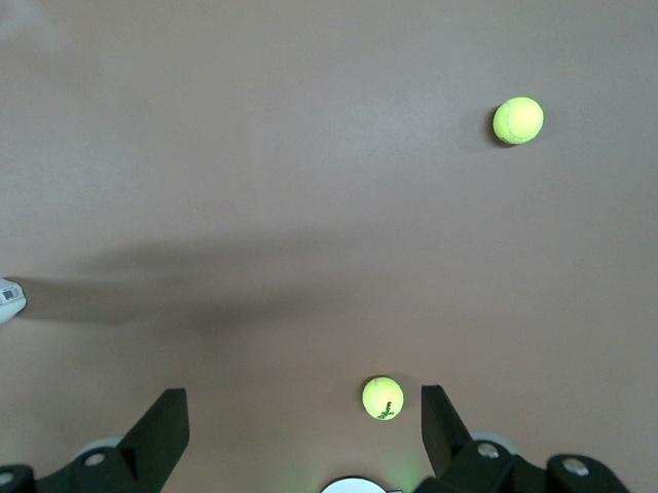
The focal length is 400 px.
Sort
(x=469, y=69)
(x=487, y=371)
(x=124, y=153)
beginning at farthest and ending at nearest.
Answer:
(x=487, y=371)
(x=124, y=153)
(x=469, y=69)

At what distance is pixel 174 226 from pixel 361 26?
432 millimetres

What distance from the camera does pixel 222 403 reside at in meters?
0.717

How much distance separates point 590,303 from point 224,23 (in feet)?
2.433

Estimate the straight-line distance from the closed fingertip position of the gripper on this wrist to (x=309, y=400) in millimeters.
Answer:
587

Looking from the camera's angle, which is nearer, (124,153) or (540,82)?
(540,82)

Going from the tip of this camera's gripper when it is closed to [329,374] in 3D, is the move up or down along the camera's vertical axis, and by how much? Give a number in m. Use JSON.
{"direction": "down", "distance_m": 0.163}

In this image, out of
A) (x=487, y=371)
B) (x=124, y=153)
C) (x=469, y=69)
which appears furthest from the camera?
(x=487, y=371)

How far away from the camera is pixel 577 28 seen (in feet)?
1.915

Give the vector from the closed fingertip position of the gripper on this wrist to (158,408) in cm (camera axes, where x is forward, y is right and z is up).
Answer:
(-0.7, -5.8, -0.4)

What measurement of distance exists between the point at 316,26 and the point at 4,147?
539 mm

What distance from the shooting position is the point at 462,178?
631 millimetres

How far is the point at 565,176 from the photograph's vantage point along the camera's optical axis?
62.5cm

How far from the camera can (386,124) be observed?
2.032 ft

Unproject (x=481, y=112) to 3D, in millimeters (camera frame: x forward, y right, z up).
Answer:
(611, 232, 210)

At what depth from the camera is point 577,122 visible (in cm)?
60.9

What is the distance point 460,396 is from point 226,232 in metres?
0.497

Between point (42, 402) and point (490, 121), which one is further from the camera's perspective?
point (42, 402)

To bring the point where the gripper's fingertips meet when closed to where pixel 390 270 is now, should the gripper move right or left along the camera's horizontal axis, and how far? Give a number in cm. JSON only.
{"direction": "right", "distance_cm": 10.8}

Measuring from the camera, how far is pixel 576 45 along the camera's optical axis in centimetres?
58.8

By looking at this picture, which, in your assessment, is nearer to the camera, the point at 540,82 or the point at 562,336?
the point at 540,82

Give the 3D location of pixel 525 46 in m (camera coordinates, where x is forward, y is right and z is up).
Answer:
(0.591, 0.292, 0.303)

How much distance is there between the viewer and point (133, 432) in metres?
0.118

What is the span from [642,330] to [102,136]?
95.2 centimetres

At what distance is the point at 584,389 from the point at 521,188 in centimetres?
37.7

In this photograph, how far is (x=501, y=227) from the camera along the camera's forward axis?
0.644 metres

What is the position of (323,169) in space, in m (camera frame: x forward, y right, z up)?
(0.635, -0.013, 0.125)
